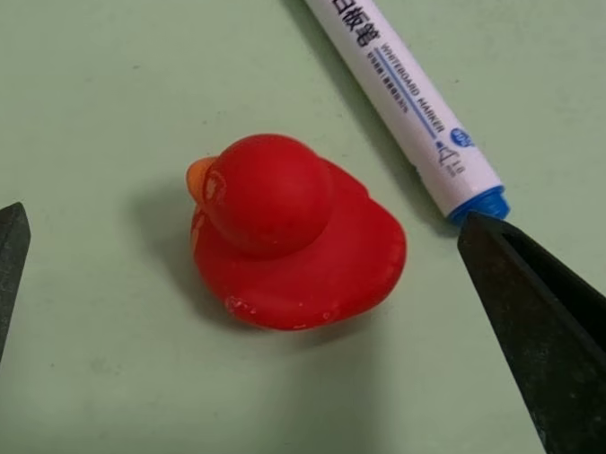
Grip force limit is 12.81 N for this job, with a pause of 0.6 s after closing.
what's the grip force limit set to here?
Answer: The grip force limit is 12.81 N.
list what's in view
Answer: Rubber duck, whiteboard marker, dark gripper jaws
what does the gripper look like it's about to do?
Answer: It looks like it's lining up to pick up the toy duck between its open jaws.
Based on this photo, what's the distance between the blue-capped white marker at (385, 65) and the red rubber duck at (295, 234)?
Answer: 0.072 m
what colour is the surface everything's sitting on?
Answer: Pale green
